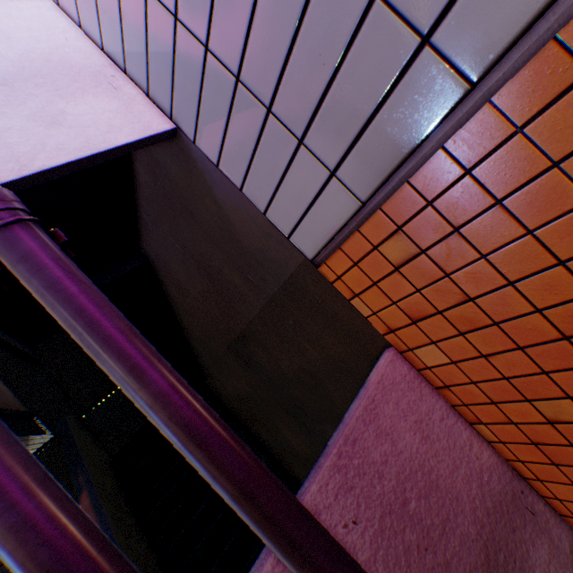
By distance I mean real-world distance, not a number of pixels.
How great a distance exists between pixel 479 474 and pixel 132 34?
413 cm

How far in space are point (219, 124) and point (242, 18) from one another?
25.7 inches

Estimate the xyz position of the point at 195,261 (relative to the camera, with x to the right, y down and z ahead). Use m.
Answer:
(-1.18, -0.32, 3.72)

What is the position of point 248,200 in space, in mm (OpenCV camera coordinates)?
(-314, -712, 2361)

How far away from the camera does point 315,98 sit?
154 centimetres

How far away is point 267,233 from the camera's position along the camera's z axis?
246 cm

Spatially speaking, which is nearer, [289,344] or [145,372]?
[145,372]

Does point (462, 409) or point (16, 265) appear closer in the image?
point (16, 265)

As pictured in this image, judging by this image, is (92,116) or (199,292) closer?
(92,116)

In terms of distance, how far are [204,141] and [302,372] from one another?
279cm

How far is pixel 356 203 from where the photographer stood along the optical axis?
5.77ft

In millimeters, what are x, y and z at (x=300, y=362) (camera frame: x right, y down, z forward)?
(171, 930, 3521)

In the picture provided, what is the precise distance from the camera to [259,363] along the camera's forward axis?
4.44m

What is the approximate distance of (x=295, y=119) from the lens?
66.3 inches

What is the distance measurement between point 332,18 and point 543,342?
1928 millimetres

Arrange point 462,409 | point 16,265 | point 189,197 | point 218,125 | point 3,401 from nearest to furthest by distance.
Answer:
point 16,265
point 218,125
point 462,409
point 189,197
point 3,401

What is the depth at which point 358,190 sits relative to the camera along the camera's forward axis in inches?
66.9

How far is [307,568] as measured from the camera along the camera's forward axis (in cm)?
114

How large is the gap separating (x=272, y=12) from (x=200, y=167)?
4.31 ft

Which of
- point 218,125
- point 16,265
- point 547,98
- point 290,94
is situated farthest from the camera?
point 218,125

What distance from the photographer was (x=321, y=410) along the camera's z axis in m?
3.99

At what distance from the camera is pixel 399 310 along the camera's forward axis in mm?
2041

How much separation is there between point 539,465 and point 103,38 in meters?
4.69
